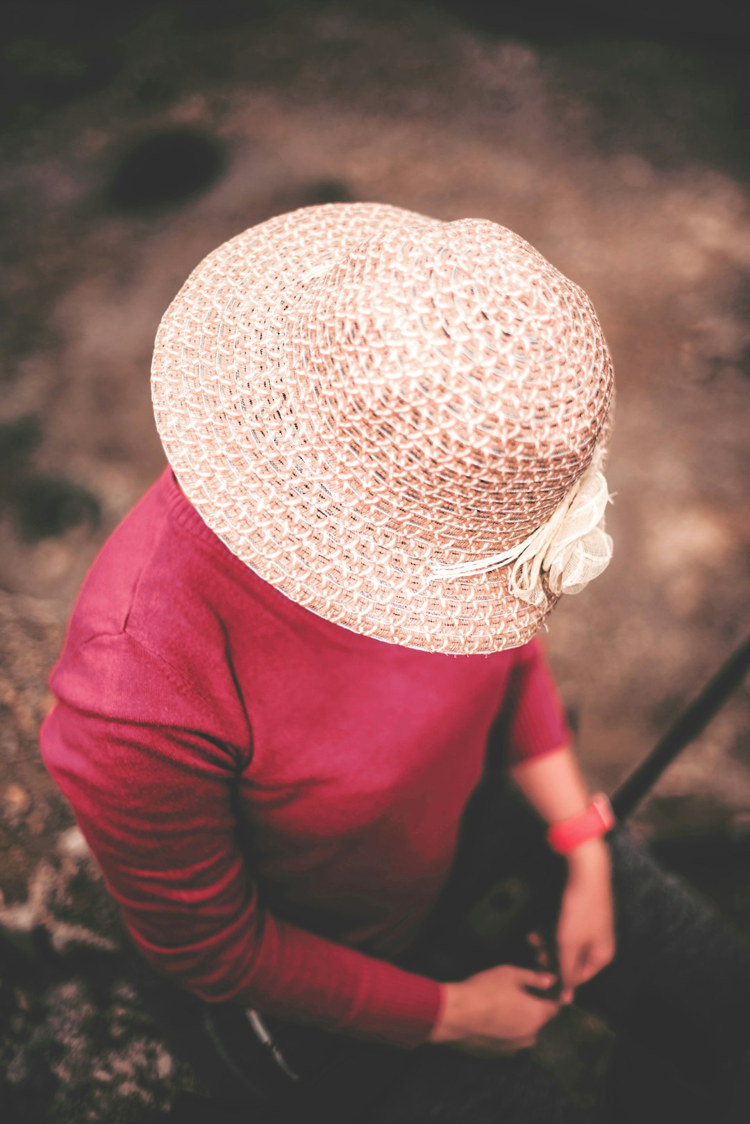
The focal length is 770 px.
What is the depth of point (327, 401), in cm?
47.9
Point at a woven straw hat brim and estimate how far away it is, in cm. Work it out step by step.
Position in the image: (294, 453)
Edges: (203, 261), (408, 645)
Size in the image = sqrt((408 - 203)^2 + (645 - 261)^2) = 435 px
Actual size: about 29.4 cm
Distance from the camera = focal length * actual size / size in the image = 770 * 29.4 / 435 = 52.0 cm
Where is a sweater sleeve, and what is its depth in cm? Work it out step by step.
Position in the image: (198, 856)
Edges: (53, 671), (401, 1045)
Size in the image = sqrt((401 - 53)^2 + (1045 - 671)^2) = 511 px
Actual size: about 38.1 cm
Distance from the camera = focal length * actual size / size in the image = 770 * 38.1 / 511 = 57.4 cm
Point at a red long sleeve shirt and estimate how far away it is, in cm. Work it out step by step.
Position in the image: (269, 776)
Edges: (98, 556), (439, 996)
Size in the image = sqrt((439 - 98)^2 + (996 - 556)^2) = 557 px
Actual size: about 43.3 cm
Distance from the camera = focal length * actual size / size in the image = 770 * 43.3 / 557 = 59.9 cm
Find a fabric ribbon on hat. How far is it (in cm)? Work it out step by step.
Position in the image: (555, 544)
Edges: (434, 576), (610, 501)
Size in the image = sqrt((610 - 434)^2 + (576 - 501)^2) = 191 px
Actual size: about 13.8 cm
Distance from the camera = focal length * actual size / size in the image = 770 * 13.8 / 191 = 55.6 cm
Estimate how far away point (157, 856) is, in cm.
55.6
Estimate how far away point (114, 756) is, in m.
0.522
